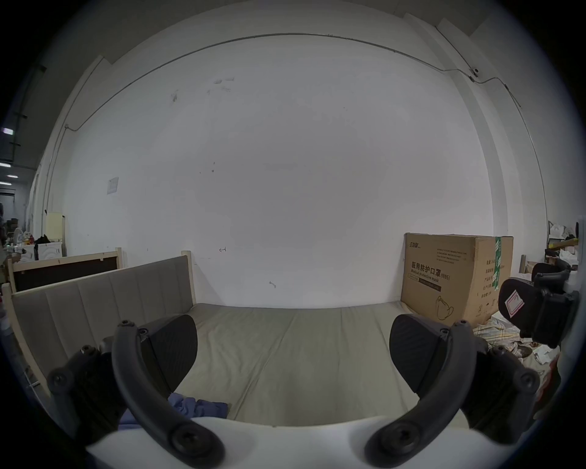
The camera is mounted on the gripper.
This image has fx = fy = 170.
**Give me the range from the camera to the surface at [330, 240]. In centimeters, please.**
I'd estimate 105.9 centimetres.

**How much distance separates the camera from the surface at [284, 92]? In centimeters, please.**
The surface at [284, 92] sits about 103.7 centimetres away.

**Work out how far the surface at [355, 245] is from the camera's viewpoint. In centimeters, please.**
Close to 105.7 centimetres.

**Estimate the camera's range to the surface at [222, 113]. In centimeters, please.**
It's roughly 105.1 centimetres from the lens.

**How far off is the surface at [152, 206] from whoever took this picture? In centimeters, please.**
That's 107.8 centimetres.

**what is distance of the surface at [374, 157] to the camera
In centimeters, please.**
103.6 centimetres from the camera.

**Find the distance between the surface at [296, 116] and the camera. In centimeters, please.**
I'd estimate 104.2 centimetres.

